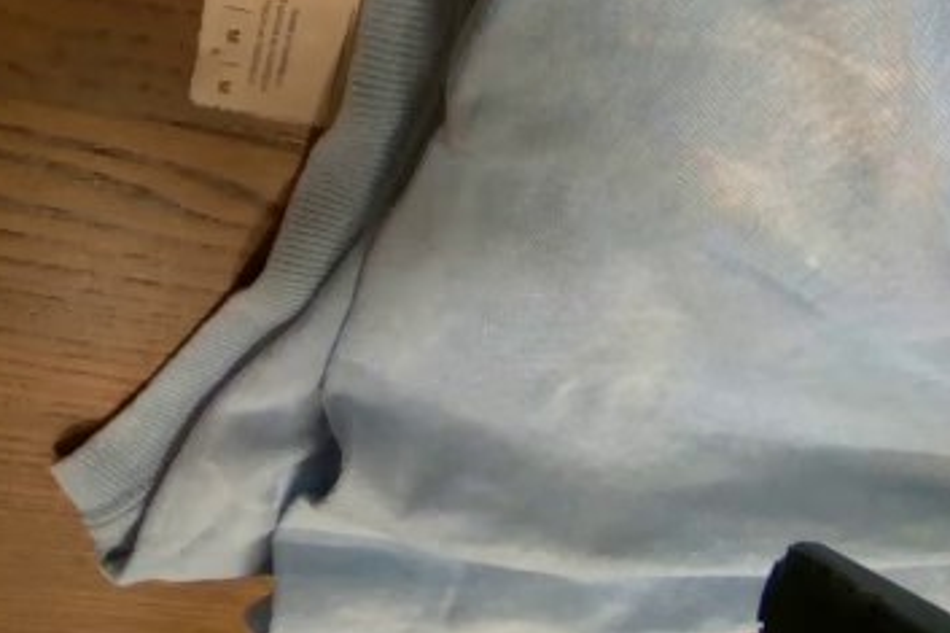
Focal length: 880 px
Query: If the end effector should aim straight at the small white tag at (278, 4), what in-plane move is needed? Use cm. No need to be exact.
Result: 1 cm left / 5 cm up
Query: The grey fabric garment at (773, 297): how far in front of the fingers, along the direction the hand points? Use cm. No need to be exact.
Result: 9 cm
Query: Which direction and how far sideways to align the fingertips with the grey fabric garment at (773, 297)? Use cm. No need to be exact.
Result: 9 cm right
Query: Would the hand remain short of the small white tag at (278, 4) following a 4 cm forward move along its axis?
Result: Yes
